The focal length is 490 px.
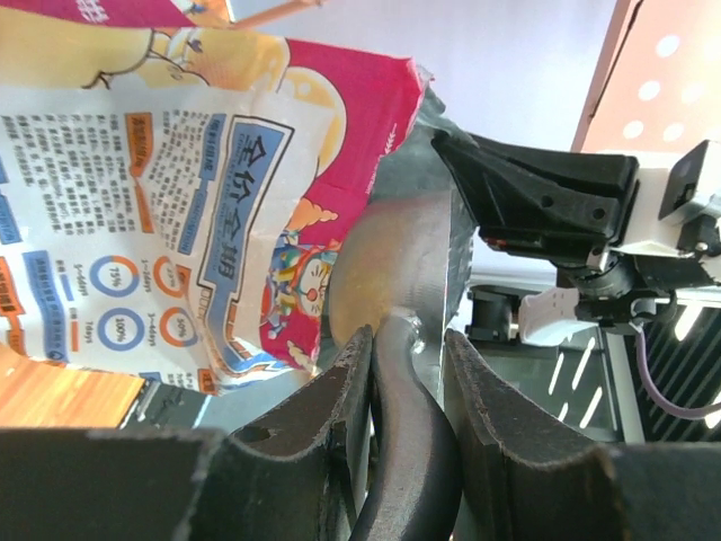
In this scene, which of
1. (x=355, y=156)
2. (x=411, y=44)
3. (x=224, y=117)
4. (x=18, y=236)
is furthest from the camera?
(x=411, y=44)

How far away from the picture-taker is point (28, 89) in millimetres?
221

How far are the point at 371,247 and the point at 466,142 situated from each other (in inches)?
6.83

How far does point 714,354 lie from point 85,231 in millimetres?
3188

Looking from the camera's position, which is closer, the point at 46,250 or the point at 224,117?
the point at 224,117

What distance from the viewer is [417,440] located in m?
0.093

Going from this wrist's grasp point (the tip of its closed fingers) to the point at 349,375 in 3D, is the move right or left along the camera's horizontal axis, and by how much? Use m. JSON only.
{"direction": "left", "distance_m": 0.018}

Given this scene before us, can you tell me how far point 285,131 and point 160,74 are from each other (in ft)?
0.213

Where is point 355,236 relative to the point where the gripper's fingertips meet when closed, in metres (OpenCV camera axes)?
(-0.017, -0.031, 0.021)

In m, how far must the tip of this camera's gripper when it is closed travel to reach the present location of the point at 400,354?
0.028

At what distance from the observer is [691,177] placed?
25.6cm

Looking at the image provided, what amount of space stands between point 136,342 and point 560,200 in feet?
0.887

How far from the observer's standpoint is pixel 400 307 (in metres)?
0.148

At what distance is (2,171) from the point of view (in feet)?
0.800

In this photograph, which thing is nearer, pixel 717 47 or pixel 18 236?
pixel 18 236

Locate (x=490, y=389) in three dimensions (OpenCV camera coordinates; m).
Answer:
(0.025, 0.023, 0.092)

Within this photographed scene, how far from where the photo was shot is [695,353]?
272.9cm

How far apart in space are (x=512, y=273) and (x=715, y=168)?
23.85 inches

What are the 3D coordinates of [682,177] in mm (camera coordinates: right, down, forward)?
(189, -55, 267)

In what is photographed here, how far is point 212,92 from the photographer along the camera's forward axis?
237 millimetres

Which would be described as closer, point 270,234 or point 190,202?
point 270,234

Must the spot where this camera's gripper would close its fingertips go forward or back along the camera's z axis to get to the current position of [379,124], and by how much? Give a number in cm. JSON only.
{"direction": "forward", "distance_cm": 6.1}

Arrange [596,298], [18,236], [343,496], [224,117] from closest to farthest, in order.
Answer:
[343,496] < [224,117] < [18,236] < [596,298]

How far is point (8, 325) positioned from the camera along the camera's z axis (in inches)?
11.17

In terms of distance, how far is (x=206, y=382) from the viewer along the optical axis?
296mm

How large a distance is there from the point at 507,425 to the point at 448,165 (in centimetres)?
26.3

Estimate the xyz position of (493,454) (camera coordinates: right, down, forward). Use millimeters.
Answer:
(18, 24, 63)
